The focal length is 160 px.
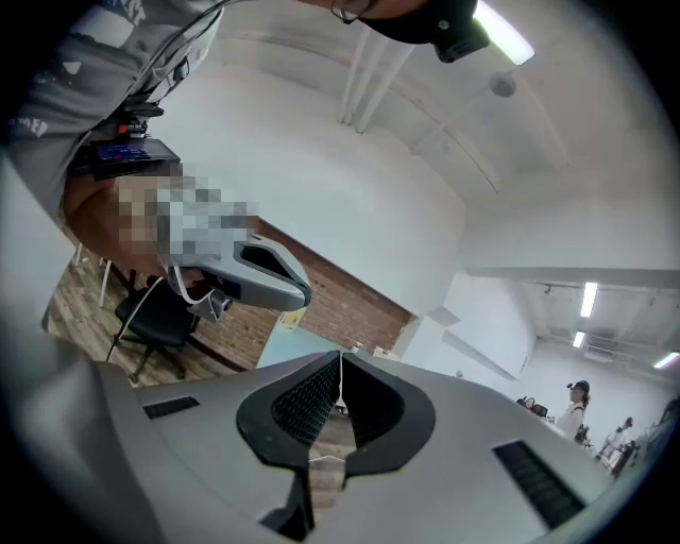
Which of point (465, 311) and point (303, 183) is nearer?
point (303, 183)

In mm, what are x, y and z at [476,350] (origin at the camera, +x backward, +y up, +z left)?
(-1898, -1144, -2111)

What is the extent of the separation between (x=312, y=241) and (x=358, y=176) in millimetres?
779

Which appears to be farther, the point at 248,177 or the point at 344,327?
the point at 344,327

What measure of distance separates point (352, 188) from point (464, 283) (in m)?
1.547

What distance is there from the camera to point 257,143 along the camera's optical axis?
1152mm

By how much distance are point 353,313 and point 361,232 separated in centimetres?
80.4

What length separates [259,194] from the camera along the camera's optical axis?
3.933ft

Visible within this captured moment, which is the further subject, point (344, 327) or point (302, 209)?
point (344, 327)

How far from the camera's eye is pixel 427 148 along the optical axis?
1410mm

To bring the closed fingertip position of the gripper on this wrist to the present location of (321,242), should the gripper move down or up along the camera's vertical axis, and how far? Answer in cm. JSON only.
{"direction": "up", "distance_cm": 33.4}

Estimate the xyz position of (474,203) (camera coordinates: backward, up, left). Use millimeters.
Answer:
(-1659, 964, -1796)

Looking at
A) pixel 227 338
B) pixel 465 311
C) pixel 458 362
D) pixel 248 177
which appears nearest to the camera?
pixel 248 177

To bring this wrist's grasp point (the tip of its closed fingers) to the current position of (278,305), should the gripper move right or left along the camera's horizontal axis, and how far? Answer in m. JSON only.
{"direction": "left", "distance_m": 0.048}

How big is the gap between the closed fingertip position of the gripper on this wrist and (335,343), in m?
1.585

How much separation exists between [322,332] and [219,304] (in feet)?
4.801

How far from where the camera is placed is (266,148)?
117.5 centimetres

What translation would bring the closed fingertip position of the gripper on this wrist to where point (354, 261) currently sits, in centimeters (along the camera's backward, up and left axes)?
(-131.2, 17.7, -14.0)

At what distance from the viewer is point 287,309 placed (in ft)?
0.464

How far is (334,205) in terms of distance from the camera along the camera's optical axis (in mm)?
1349

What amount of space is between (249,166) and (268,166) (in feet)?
0.576

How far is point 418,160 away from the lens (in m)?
1.549

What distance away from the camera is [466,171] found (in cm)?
137.5

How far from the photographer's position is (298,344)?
1085 mm

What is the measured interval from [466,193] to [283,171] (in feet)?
7.168

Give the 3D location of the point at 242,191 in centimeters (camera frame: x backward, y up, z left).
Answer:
(-116.3, 72.0, 82.5)

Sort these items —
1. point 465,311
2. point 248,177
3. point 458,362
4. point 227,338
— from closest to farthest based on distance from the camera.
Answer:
point 248,177, point 227,338, point 465,311, point 458,362
